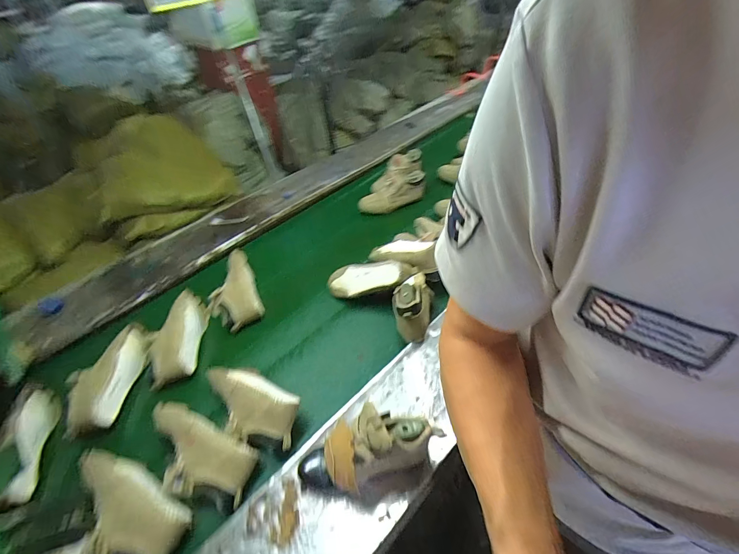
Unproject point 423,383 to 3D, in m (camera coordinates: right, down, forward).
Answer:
(0.127, 0.251, 0.816)

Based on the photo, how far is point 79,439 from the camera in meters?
0.802

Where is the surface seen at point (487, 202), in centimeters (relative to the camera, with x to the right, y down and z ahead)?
(7.8, -4.9, 22.9)

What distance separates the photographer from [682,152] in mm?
145

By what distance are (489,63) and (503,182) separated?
2.268m

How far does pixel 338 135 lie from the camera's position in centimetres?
247.6

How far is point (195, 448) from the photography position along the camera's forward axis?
74.2 centimetres

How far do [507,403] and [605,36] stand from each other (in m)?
0.281

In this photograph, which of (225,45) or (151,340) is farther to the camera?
(225,45)

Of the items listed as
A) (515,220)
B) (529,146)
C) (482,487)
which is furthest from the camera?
(482,487)

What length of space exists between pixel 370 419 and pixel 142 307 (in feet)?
2.986

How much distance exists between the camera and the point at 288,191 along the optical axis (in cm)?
147.4

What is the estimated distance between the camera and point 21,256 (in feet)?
5.502

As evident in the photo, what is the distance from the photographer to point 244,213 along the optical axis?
56.76 inches

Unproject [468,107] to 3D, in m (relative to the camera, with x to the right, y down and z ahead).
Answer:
(0.541, -0.925, 1.885)

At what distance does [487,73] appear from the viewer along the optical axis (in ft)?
7.111

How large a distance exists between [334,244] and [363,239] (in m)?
0.120

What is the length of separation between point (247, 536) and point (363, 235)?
3.367 feet

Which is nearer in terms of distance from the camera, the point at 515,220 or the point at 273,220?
the point at 515,220

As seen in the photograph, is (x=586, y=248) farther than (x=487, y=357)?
No

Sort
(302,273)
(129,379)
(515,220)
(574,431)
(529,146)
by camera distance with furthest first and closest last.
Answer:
(302,273)
(129,379)
(574,431)
(515,220)
(529,146)

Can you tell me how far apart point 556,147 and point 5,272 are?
237.6 cm

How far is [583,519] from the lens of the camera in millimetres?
391
